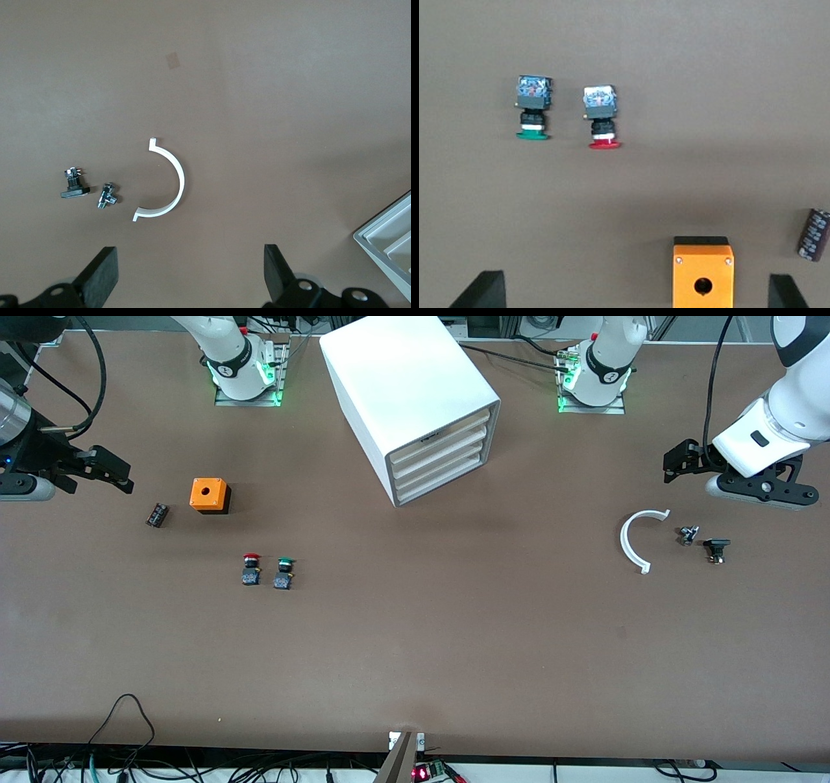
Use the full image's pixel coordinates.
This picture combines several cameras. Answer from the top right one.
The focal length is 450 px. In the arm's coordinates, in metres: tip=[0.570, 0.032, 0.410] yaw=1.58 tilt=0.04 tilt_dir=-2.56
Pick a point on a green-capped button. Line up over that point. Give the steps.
Green-capped button: pixel (531, 110)
Spot straight below the gripper: (666, 141)
Offset right in the picture ≈ -0.166 m
Offset up in the picture ≈ 0.043 m
Picture right, in the arm's axes = (cos(yaw), sin(yaw)) = (cos(1.58), sin(1.58)) = (-0.009, 1.000)
Picture up, in the arm's axes = (-sin(yaw), cos(yaw)) = (-1.000, -0.009)
Move = offset right × picture right + offset up × picture up = -0.166 × (-0.009, 1.000) + 0.043 × (-1.000, -0.009) = (-0.042, -0.166) m
Goal = tip + move = (0.570, 0.032) + (-0.042, -0.166) = (0.528, -0.134) m
Distance to move = √((-0.042)² + (-0.166)²) = 0.171 m
Lined up before the move (within 0.02 m)? 0.171 ≥ 0.02, so no
